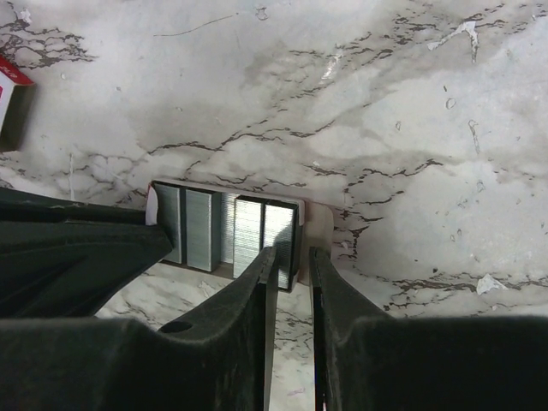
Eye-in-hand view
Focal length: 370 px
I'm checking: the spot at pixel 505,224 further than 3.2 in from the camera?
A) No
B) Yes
B)
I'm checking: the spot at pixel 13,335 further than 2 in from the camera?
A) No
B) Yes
A)
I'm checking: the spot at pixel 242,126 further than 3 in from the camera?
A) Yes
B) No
A)
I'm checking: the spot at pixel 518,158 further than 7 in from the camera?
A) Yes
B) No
B)
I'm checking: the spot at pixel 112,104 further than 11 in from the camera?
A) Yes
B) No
B)
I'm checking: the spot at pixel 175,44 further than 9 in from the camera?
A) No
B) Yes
A)
